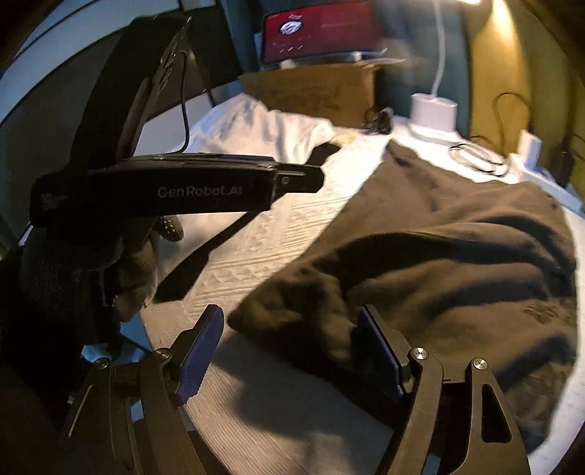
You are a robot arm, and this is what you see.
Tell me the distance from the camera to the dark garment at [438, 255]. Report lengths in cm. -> about 11.9 cm
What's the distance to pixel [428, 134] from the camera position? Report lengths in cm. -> about 31.4 cm
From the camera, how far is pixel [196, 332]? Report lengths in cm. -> about 8.7 cm
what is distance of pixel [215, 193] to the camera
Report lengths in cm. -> about 8.0 cm
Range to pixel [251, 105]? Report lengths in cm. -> about 32.9 cm
